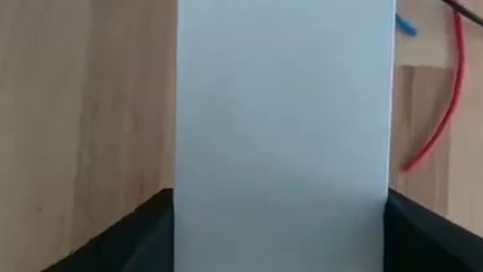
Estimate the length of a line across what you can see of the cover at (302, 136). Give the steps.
Physical span ≈ 4.6 cm
Opposite edges: (176, 134), (390, 138)
Apparent span = √((390 − 176)² + (138 − 134)²) = 214 px
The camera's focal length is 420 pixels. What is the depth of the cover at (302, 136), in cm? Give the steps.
Depth = focal length × physical span / apparent span = 420 × 4.6 / 214 = 9.0 cm
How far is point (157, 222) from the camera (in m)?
0.08
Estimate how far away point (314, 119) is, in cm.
8.7
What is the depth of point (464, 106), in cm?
14.6
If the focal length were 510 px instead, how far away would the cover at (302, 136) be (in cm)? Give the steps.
Depth = focal length × physical span / apparent span = 510 × 4.6 / 214 = 11.0 cm
